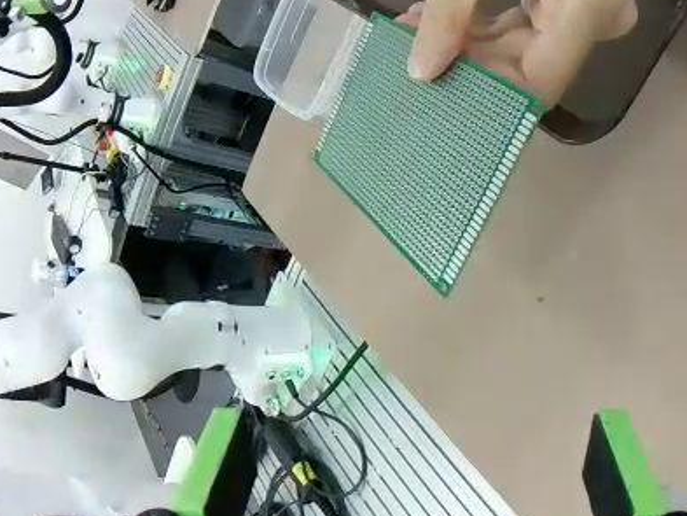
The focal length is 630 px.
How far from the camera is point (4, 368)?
833 millimetres

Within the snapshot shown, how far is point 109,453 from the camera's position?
3201mm

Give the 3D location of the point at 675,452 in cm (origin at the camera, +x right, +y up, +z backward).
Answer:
(27.3, -16.4, -45.4)

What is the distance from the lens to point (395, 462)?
0.903 meters

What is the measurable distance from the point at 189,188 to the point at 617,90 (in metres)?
1.914

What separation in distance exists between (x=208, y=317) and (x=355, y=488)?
14.28 inches

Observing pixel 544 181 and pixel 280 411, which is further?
pixel 280 411

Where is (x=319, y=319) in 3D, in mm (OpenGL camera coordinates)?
(-43, -105, -1079)

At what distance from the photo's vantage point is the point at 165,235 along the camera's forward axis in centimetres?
204.9

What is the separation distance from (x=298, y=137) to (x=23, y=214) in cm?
273.3

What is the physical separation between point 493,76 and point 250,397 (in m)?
0.936

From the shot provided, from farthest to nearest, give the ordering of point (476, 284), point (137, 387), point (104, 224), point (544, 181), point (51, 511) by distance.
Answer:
point (104, 224), point (51, 511), point (137, 387), point (476, 284), point (544, 181)

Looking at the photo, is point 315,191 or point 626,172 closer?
point 626,172

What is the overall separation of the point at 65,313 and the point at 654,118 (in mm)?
847

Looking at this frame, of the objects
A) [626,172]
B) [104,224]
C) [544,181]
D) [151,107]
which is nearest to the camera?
[626,172]

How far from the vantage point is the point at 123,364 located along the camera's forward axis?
86.1 cm

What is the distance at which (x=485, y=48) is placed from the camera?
258mm

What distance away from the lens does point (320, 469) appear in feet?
3.410

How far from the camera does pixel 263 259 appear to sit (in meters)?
2.526

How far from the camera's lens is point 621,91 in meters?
0.357

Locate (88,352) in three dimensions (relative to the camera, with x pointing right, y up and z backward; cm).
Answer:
(-38.2, -14.0, -87.9)

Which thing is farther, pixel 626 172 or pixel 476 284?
pixel 476 284

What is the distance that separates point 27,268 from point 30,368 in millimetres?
2774
